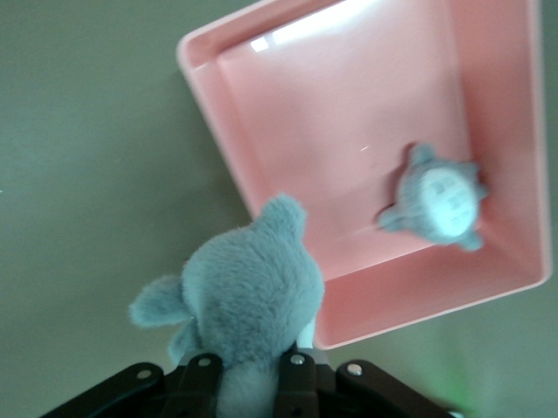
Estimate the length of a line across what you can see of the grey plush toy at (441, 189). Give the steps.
Actual size: about 8.1 cm
Opposite edges: (428, 239), (449, 160)
Size in the image = sqrt((449 - 428)^2 + (239 - 160)^2) = 82 px
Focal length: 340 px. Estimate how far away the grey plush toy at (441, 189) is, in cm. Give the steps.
Depth = focal length * actual size / size in the image = 340 * 8.1 / 82 = 33.6 cm
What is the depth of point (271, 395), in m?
0.101
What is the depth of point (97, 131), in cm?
35.0
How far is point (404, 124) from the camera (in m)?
0.355
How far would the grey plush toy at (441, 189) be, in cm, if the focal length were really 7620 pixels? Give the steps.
Depth = focal length * actual size / size in the image = 7620 * 8.1 / 82 = 752.7 cm
